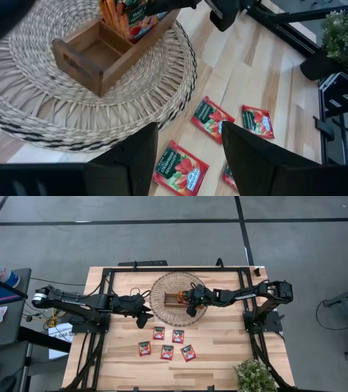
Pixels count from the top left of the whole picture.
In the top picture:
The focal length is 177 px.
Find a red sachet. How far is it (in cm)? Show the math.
Location: (179, 166)
Opposite edges: (160, 159), (200, 184)
Size in the image = √((200 − 160)² + (184 − 159)²) = 47 px
Actual size ≈ 7.3 cm
Depth = focal length × actual size / size in the image = 177 × 7.3 / 47 = 27.5 cm
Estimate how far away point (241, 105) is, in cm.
37.6
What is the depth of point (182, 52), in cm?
37.2
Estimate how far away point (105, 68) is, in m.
0.280
